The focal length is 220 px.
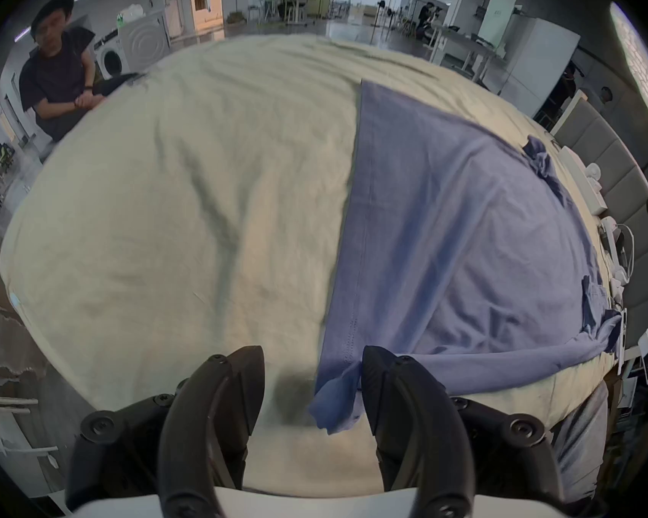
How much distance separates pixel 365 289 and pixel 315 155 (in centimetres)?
15.2

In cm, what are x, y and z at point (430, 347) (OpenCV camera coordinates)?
(8.4, 7.0, 14.9)

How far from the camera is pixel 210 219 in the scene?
173 mm

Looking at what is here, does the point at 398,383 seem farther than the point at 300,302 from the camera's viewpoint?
No

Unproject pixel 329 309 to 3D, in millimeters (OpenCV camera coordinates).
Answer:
(4, 37, 155)

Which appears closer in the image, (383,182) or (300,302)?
(300,302)

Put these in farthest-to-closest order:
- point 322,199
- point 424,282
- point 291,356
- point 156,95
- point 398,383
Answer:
point 156,95
point 322,199
point 424,282
point 291,356
point 398,383

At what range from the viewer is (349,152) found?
224mm

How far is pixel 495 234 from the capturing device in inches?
8.07

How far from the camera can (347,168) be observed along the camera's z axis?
21.3 cm

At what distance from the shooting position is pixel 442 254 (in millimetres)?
182

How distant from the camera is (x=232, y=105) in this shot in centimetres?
25.3

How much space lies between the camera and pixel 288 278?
0.16 metres

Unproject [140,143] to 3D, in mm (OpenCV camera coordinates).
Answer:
(-271, -171, 212)

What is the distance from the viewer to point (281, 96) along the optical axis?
27.1cm

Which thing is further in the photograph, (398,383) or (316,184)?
(316,184)

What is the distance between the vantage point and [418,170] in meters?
0.23

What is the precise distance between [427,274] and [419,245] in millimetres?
27

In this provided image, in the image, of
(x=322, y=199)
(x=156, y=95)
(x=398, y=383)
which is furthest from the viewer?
(x=156, y=95)

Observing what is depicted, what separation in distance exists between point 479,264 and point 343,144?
0.20 m

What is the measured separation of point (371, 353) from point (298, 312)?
0.208 feet

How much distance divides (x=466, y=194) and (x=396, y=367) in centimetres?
23.7

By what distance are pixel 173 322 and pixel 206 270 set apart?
1.95 inches
